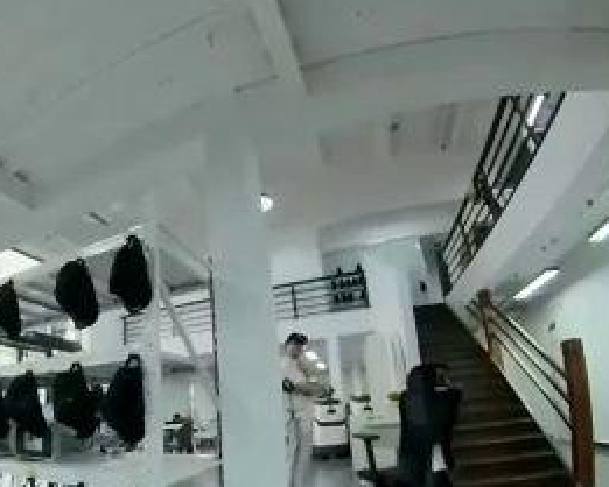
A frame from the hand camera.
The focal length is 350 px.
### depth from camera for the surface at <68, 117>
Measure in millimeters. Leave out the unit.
1745

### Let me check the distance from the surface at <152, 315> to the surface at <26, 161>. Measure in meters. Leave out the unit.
1.754

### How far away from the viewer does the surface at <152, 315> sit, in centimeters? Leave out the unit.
99.9

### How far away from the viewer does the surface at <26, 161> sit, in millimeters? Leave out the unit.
1884

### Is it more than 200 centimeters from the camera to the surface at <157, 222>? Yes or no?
no

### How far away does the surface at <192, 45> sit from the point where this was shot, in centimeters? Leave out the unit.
163.7

